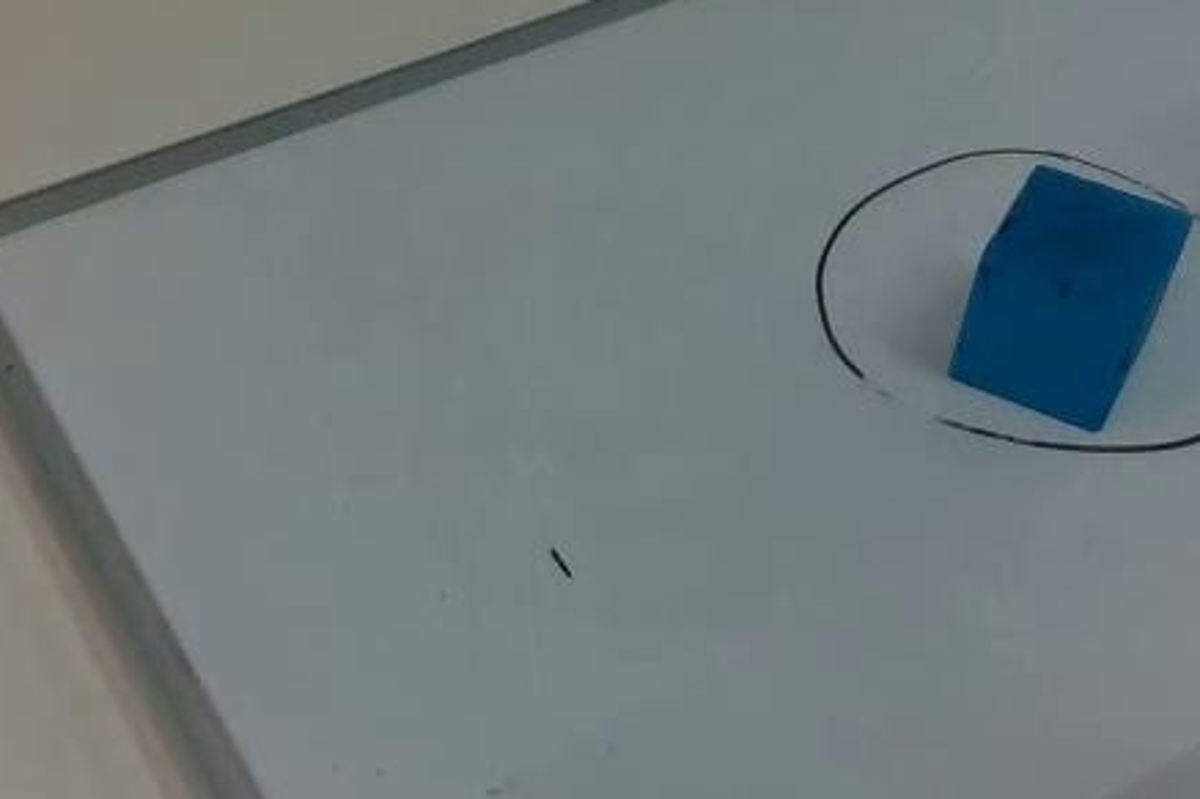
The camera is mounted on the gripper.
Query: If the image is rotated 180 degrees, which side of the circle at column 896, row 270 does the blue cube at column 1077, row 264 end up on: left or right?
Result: left
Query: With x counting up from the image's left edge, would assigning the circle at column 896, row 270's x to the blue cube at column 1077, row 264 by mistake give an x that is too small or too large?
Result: too small
